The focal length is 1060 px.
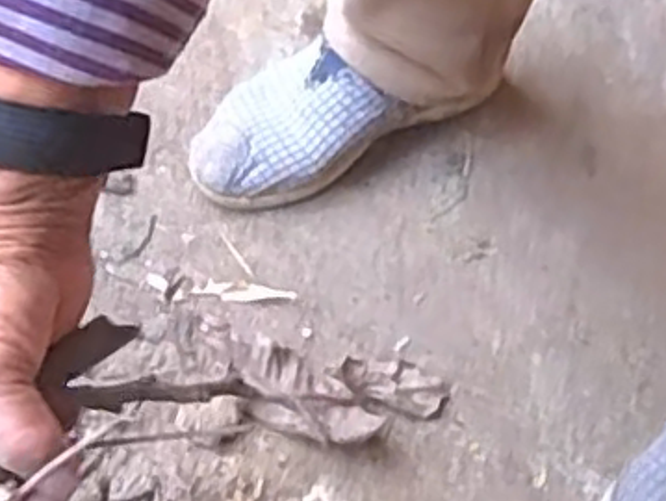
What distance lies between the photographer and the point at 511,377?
0.676 m

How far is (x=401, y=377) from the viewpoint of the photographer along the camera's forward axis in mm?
657

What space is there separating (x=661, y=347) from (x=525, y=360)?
0.086 meters

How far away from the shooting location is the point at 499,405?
664 mm

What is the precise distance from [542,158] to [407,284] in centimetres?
14.7

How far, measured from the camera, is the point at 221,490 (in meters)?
0.595

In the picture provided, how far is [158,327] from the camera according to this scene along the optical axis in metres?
0.647

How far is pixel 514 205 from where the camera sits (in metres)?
0.746

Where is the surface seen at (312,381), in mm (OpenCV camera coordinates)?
(-13, 79, 645)

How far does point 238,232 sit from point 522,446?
219 millimetres

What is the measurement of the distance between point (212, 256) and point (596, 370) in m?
0.247

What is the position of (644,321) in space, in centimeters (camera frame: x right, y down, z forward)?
(19.4, 4.6, 71.0)

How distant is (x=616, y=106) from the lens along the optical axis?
81.5cm

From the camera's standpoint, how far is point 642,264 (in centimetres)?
73.4

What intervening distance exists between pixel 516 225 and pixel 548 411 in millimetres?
134

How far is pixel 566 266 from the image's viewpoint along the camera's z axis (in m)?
0.726

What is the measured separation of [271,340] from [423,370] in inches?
3.77

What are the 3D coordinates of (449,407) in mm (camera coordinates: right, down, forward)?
(69, 95, 658)
